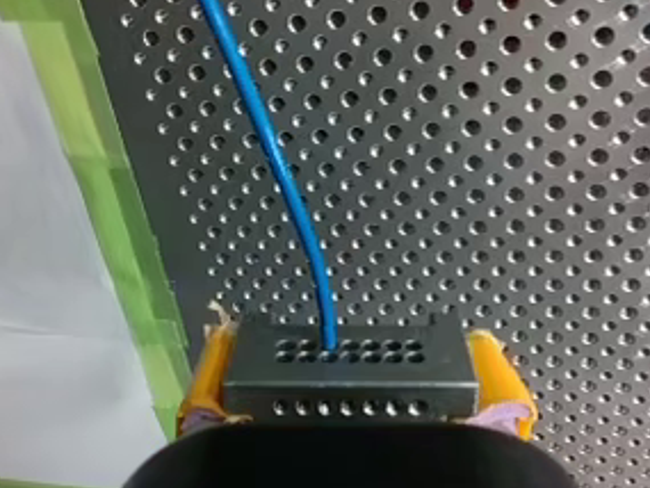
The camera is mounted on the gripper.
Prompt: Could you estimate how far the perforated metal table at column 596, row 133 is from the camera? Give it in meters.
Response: 0.334 meters

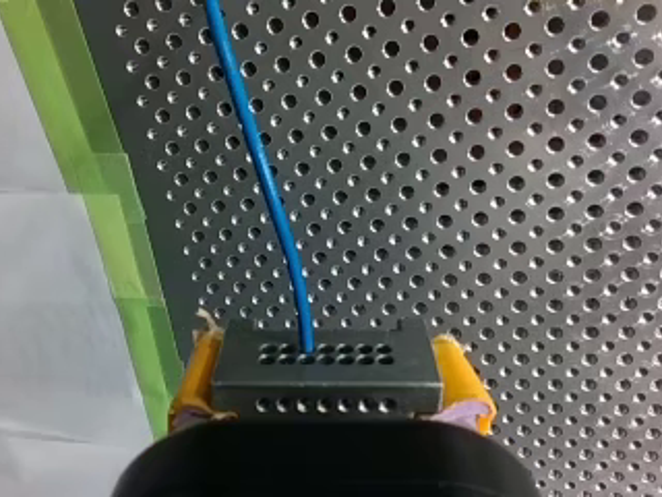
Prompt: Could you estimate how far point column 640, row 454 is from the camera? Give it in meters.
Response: 0.419 meters

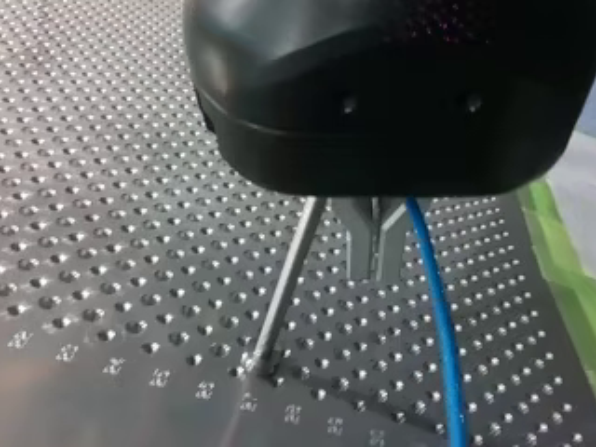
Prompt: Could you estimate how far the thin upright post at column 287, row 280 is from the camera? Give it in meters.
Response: 0.241 meters

